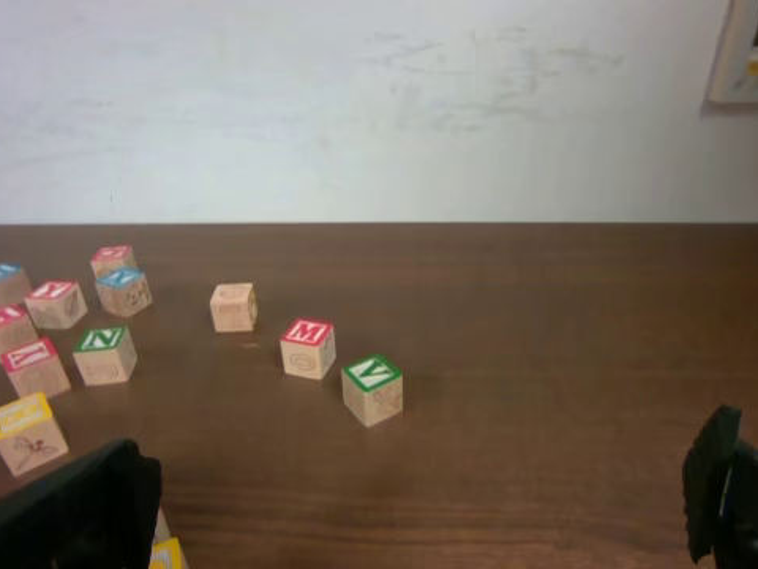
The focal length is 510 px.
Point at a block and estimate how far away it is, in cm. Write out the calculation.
Location: (29, 441)
Opposite edges: (12, 403), (40, 465)
Apparent span = √((40 - 12)² + (465 - 403)²) = 68 px
Real span ≈ 4.2 cm
Depth = focal length · real span / apparent span = 510 · 4.2 / 68 = 31.5 cm
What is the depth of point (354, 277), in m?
0.51
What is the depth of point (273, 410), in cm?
35.1
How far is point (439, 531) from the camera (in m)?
0.27
